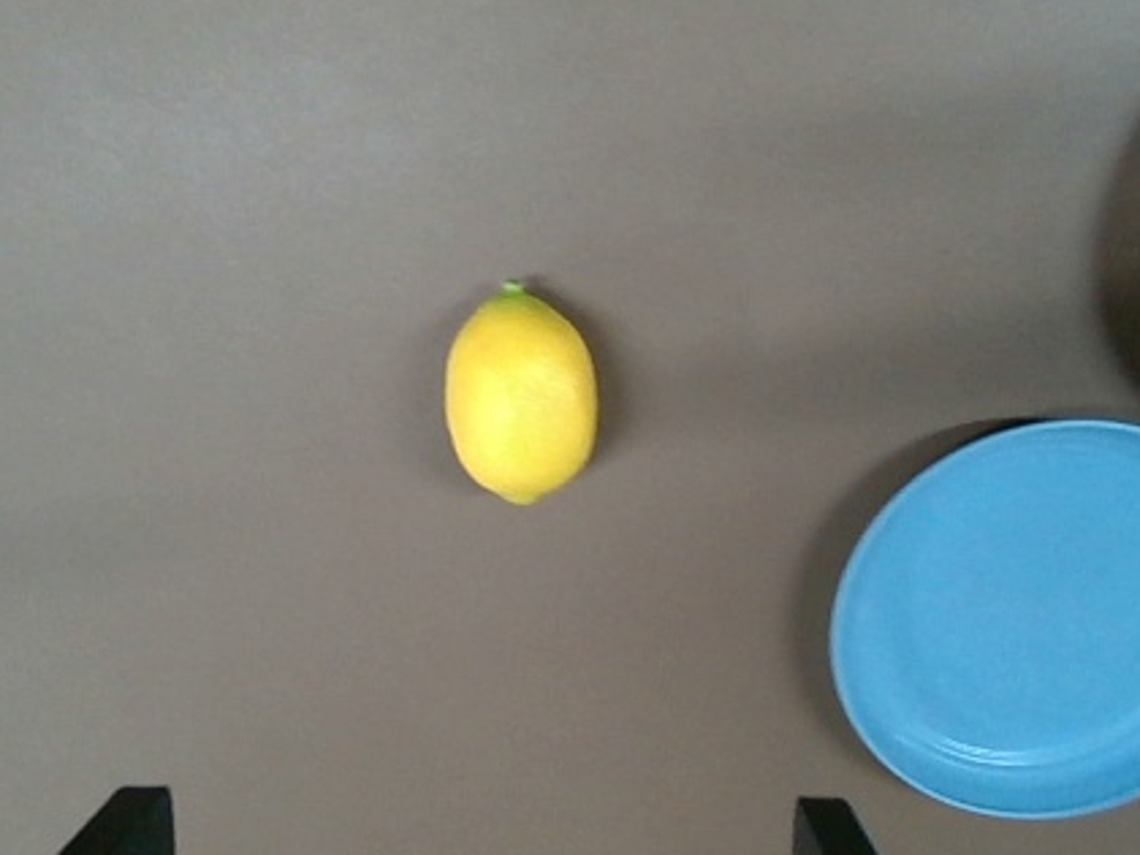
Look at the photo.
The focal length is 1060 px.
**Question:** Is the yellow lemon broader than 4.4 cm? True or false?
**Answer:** true

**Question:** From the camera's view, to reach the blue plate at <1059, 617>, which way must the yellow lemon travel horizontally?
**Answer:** right

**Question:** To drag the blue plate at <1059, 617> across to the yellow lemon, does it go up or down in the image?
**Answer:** up

